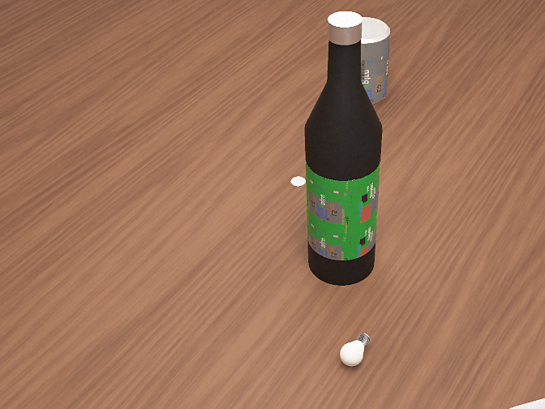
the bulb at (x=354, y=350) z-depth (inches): 27.3
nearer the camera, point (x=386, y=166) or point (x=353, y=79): point (x=353, y=79)
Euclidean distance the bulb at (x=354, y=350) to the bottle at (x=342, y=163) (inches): 7.2
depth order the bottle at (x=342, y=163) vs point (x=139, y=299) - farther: point (x=139, y=299)
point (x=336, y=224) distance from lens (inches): 28.7
